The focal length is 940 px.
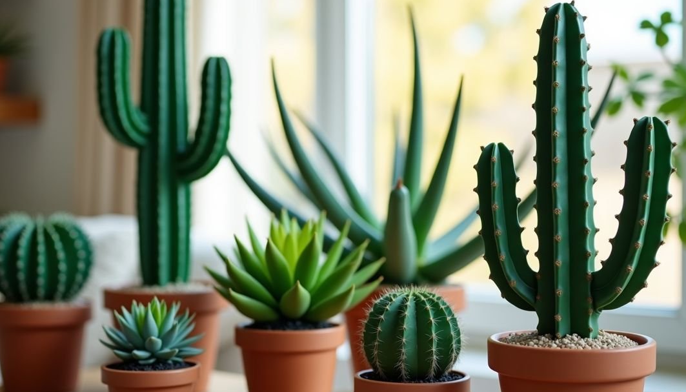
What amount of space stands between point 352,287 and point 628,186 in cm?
38

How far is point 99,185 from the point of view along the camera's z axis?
263cm

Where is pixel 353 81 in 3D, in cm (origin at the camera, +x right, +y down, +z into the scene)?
(3, -28, 230)

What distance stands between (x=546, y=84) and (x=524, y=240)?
1209 millimetres

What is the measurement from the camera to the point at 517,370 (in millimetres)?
887

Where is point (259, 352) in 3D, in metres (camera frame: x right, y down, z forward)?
(-0.11, 0.20, 1.17)

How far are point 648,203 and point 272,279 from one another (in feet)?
1.60

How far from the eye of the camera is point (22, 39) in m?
3.02

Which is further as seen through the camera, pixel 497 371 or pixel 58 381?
pixel 58 381

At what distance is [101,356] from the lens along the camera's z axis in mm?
1963

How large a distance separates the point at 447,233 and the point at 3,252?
0.64 metres

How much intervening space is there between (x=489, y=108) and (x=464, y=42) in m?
0.17

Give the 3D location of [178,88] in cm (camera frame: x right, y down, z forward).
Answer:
(-24, -16, 139)

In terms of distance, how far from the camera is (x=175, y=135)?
54.4 inches

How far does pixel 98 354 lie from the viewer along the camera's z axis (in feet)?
6.44

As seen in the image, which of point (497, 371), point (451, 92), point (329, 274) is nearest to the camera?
point (497, 371)

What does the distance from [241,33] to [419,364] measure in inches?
63.8

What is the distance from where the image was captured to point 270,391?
1.18 meters

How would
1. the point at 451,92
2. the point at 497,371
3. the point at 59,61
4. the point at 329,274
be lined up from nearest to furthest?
the point at 497,371
the point at 329,274
the point at 451,92
the point at 59,61

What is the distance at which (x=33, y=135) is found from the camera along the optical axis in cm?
303

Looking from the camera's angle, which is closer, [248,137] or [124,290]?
[124,290]

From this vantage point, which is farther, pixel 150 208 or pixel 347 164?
pixel 347 164

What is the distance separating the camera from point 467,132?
219cm
